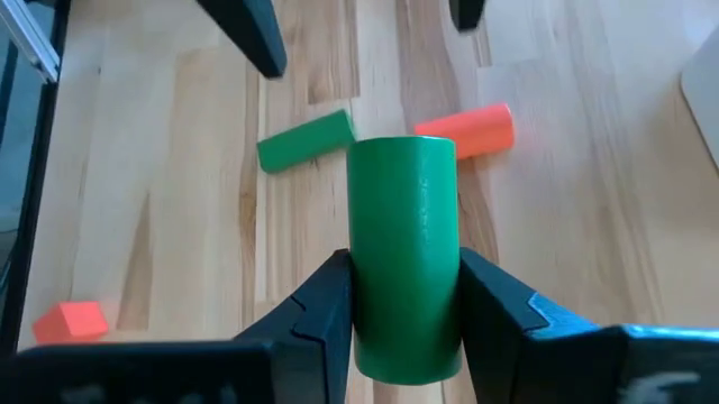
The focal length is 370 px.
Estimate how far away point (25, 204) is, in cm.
34.6
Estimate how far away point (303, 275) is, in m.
0.267
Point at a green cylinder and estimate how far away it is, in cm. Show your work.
Position in the image: (400, 167)
Edges: (354, 262), (458, 258)
Span in pixels = sqrt((458 - 354)^2 + (262 - 258)^2) = 104 px
True span: about 2.7 cm
Depth = focal length * true span / span in pixels = 370 * 2.7 / 104 = 9.6 cm
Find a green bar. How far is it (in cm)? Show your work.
Position in the image: (320, 136)
Edges: (259, 159), (352, 125)
Span in pixels = sqrt((352 - 259)^2 + (159 - 125)^2) = 99 px
True span: about 7.6 cm
Depth = focal length * true span / span in pixels = 370 * 7.6 / 99 = 28.4 cm
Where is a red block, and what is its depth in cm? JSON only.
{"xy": [73, 323], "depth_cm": 27.2}
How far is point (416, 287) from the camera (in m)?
0.089
